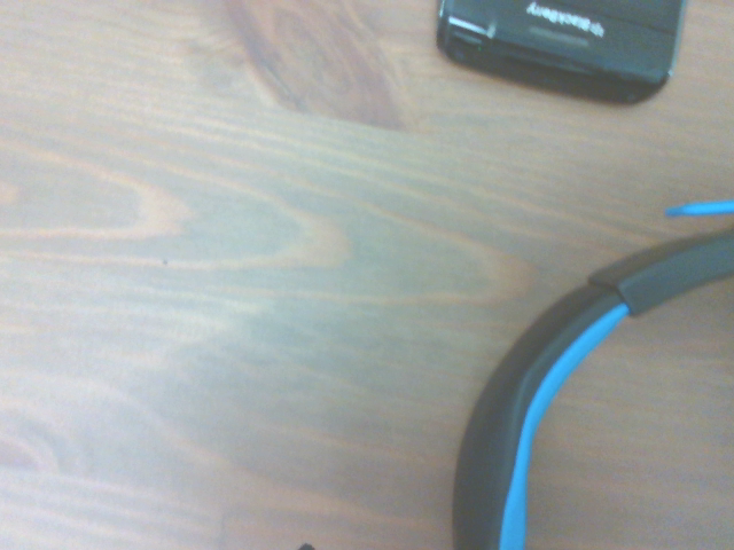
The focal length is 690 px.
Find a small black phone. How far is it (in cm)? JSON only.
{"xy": [560, 39], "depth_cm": 16.7}
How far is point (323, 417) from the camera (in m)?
0.17
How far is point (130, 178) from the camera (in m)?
0.17
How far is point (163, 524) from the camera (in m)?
0.16
